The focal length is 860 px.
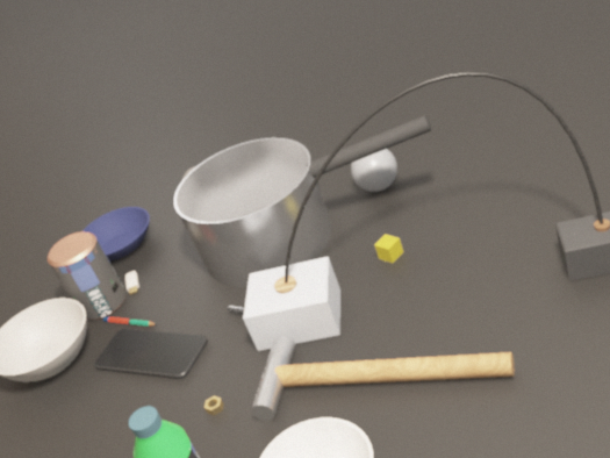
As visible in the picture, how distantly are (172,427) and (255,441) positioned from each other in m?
0.13

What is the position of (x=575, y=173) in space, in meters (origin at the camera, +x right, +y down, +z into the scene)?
(0.361, -0.073, 1.167)

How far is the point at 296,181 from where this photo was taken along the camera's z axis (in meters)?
1.29

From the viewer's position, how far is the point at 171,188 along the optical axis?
1.47 m

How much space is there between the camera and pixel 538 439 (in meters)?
0.85

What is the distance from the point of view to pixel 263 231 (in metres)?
1.13

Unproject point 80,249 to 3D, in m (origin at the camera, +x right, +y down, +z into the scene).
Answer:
(-0.310, 0.028, 1.182)

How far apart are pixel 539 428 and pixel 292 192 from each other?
1.447 ft

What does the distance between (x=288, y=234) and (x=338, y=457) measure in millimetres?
345

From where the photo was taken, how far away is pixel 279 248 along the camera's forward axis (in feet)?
3.77

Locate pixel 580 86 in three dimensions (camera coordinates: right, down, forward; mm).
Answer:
(419, -217, 1338)

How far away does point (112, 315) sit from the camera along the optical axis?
1228 mm

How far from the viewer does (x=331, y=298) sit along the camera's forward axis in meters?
1.05

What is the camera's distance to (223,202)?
130.5cm

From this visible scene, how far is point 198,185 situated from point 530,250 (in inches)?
19.02

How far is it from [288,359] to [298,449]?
0.446 ft

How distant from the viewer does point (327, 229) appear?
121.1 cm

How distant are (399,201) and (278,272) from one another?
0.801ft
